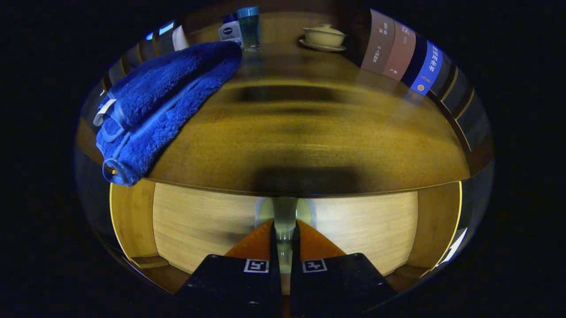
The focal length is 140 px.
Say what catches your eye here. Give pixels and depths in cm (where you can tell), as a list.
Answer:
- saucer [323, 47]
- teal tumbler [249, 27]
- pale handle [284, 208]
- white bottle [230, 32]
- dark wooden countertop [318, 141]: 8.0 cm
- folded blue towel [163, 101]

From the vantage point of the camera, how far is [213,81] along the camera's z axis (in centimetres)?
10.0

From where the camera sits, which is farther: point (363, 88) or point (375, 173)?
point (363, 88)

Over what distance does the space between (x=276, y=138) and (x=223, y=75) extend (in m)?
0.106

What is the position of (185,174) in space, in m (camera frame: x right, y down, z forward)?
(-0.061, 0.006, 0.072)

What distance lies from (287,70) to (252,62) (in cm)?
5.8

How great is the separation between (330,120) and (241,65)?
147 mm

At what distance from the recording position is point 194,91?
87 mm

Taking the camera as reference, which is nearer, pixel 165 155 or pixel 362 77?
pixel 165 155

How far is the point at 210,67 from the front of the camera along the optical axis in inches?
3.58

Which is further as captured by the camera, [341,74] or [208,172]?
[341,74]

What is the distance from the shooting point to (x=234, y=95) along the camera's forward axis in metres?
0.101

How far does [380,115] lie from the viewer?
9.1 centimetres

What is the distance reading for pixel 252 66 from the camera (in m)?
0.128

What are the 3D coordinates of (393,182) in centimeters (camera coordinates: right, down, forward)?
(6.4, 1.2, 6.8)

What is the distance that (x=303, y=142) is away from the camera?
0.079 metres

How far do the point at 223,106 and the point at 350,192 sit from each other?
0.109 m

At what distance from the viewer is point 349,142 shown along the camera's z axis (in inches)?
3.13
